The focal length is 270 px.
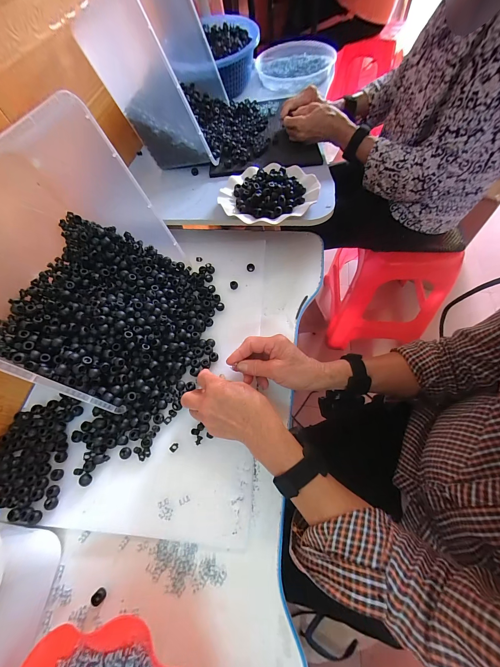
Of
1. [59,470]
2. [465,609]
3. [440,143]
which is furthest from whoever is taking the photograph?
[440,143]

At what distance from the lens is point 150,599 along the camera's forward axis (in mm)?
311

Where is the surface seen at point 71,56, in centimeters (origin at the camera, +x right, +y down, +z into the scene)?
(-32.3, -50.0, 48.0)

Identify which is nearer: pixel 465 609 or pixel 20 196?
pixel 465 609

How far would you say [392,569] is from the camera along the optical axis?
9.43 inches

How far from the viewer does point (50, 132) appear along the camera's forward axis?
34.4 cm

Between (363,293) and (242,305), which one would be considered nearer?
(242,305)

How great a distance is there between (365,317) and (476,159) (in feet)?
1.81

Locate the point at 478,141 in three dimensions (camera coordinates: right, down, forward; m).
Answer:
(0.388, -0.326, 0.451)

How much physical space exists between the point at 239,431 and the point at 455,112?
61.6cm

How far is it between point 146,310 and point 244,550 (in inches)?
14.10

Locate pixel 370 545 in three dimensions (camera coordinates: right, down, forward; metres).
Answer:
(0.114, 0.200, 0.251)

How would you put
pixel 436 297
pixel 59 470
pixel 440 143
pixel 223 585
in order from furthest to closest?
pixel 436 297 > pixel 440 143 > pixel 59 470 > pixel 223 585

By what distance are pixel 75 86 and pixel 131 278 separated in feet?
1.43

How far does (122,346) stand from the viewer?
40.5 centimetres

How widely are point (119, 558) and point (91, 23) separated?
38.22 inches

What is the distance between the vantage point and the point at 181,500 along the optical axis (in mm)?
347

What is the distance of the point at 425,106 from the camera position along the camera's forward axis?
50.2 cm

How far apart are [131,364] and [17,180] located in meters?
0.31

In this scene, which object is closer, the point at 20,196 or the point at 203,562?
the point at 203,562

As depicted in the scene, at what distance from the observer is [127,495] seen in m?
0.36

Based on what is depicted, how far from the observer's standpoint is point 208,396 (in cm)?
32.7

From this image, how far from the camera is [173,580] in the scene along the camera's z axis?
12.46 inches
